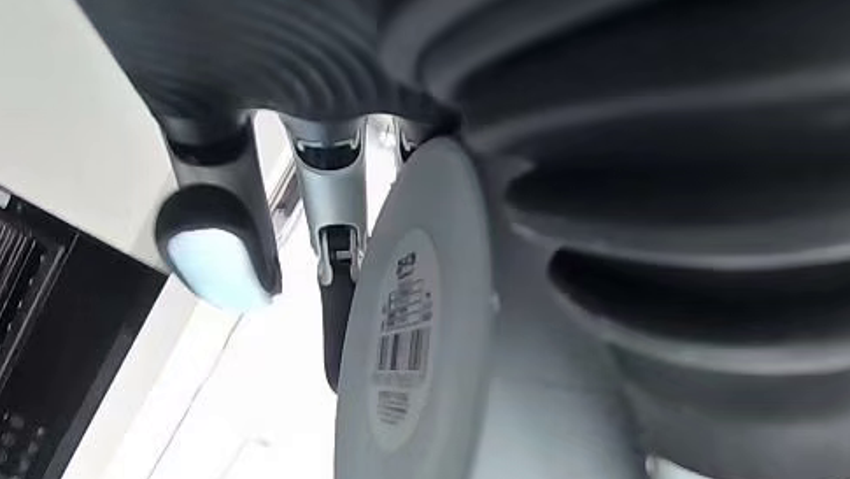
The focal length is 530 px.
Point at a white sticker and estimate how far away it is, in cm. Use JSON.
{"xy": [403, 346], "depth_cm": 9.8}
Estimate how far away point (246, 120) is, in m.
0.109
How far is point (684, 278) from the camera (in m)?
0.055
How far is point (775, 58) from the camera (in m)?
0.043
